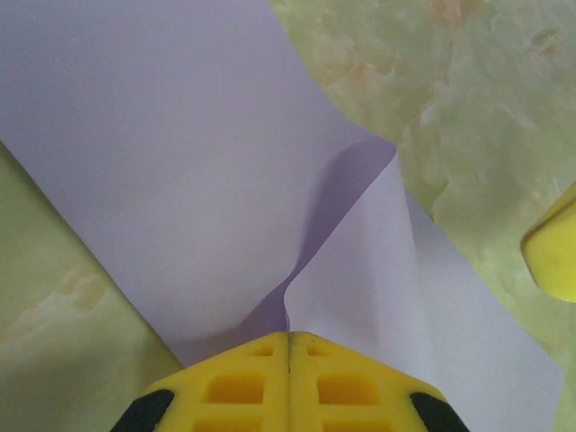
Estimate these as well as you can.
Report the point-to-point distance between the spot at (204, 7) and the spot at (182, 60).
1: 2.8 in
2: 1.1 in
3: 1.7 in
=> 2
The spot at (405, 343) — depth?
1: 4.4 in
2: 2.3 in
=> 1
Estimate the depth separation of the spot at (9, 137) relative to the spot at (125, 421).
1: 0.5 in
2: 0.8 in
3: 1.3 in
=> 3
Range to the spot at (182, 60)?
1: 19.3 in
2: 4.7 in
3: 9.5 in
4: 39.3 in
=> 2
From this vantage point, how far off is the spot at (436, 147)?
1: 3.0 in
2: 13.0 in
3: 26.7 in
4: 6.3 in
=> 4
